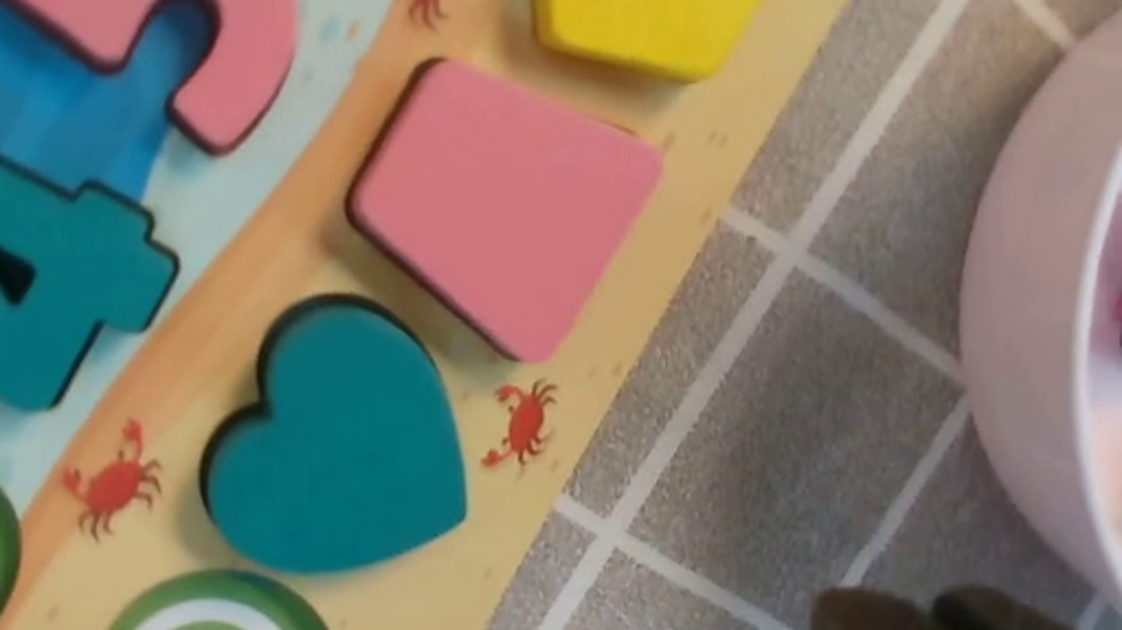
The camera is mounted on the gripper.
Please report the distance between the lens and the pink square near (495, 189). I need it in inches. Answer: The depth is 6.7 in.
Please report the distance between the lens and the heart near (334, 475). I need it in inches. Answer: The depth is 6.9 in.
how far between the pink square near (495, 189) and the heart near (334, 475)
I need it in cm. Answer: The distance is about 4.3 cm.
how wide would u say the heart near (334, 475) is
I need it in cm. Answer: Probably around 3.3 cm.
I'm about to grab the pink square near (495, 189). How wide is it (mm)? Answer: Looks like 33 mm.
